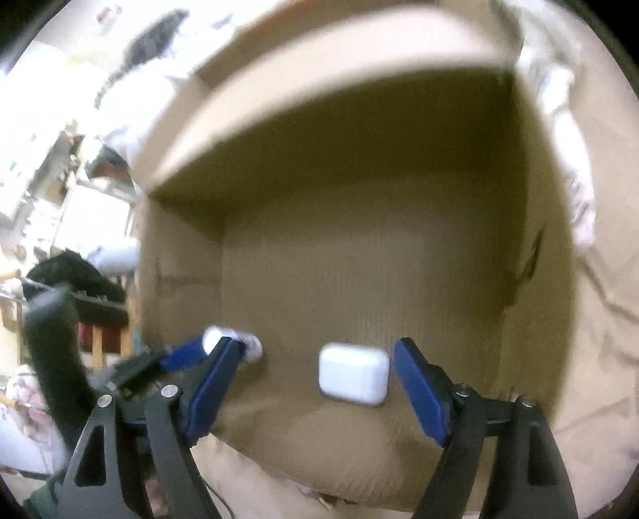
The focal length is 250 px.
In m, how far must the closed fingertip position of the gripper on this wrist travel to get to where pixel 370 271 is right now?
0.07

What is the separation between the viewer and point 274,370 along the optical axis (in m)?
0.21

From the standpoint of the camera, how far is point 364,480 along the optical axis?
0.292 feet

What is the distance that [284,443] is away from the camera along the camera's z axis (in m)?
0.12

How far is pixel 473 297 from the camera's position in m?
0.14

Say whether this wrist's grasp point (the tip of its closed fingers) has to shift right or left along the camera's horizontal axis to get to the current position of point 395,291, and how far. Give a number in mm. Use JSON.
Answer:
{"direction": "right", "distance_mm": 54}

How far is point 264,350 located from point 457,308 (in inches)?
6.67

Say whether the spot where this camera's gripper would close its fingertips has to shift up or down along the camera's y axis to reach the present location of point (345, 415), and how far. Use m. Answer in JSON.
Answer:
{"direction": "down", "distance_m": 0.063}

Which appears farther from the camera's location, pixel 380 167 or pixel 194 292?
pixel 194 292

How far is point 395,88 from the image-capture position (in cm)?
7.7

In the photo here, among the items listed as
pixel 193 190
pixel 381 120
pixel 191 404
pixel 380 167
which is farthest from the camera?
pixel 193 190

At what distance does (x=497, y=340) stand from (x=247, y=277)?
22.9 centimetres

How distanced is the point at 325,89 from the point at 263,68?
0.407ft

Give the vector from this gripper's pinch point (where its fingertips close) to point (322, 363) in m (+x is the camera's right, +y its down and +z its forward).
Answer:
(0.002, 0.030, 0.052)

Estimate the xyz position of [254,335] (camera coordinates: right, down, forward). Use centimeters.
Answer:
(-6.2, 5.7, 23.0)

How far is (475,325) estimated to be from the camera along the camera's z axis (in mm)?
138

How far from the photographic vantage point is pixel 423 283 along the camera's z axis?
159 millimetres

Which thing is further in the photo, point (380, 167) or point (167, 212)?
point (167, 212)

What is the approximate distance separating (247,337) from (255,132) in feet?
0.56

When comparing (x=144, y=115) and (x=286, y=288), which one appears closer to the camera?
(x=286, y=288)

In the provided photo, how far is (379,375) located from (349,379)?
0.90 inches

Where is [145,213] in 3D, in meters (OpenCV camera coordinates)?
(-0.157, -0.058, 0.180)

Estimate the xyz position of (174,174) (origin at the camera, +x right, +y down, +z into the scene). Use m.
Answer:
(-0.109, -0.078, 0.153)

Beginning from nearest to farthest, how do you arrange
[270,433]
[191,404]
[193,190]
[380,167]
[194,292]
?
1. [191,404]
2. [270,433]
3. [380,167]
4. [193,190]
5. [194,292]

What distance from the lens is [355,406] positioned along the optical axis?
0.17 meters

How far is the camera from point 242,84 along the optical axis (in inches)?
6.06

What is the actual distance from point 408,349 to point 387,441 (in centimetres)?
7.3
